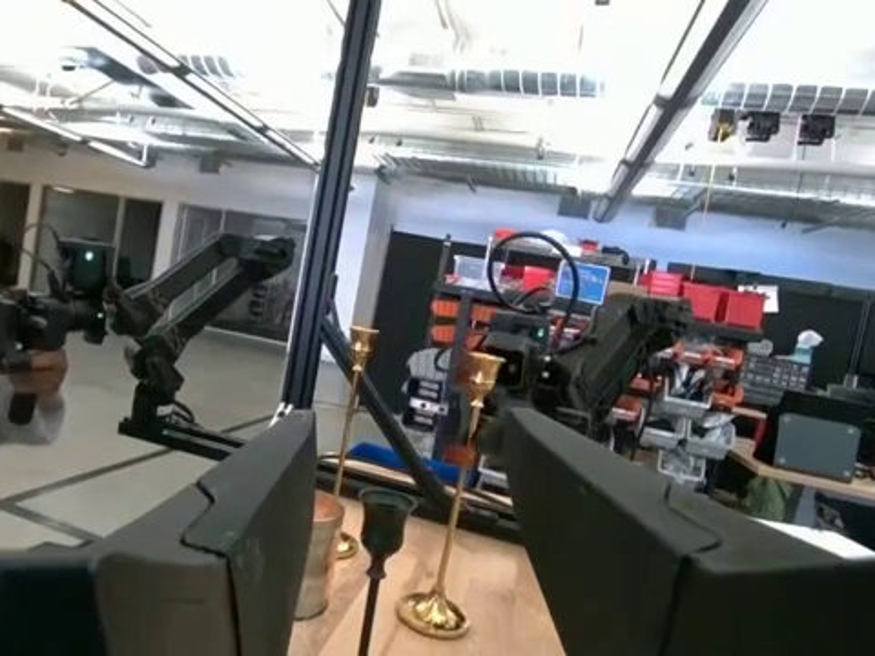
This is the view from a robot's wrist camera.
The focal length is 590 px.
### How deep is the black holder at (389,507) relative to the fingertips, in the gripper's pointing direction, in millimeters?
179 mm

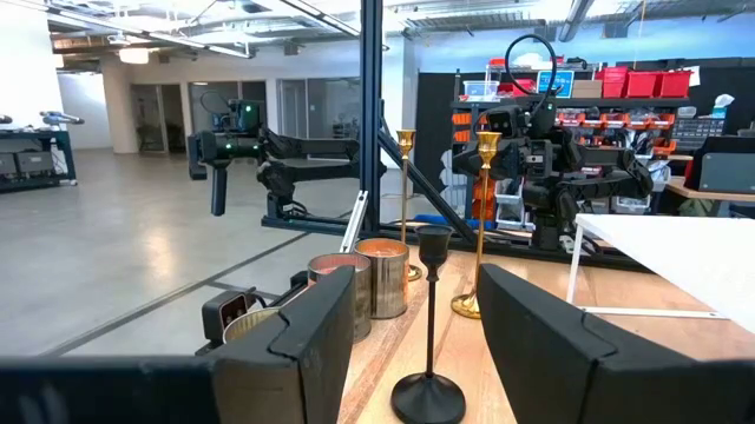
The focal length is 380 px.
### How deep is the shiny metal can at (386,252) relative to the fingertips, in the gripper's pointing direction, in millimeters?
370 mm

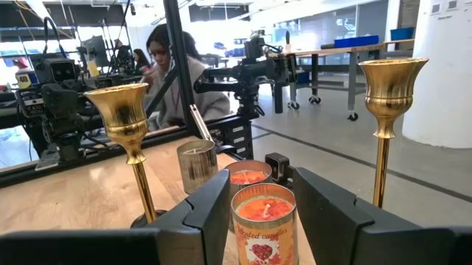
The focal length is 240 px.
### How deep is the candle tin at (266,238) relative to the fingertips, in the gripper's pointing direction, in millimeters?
103 mm

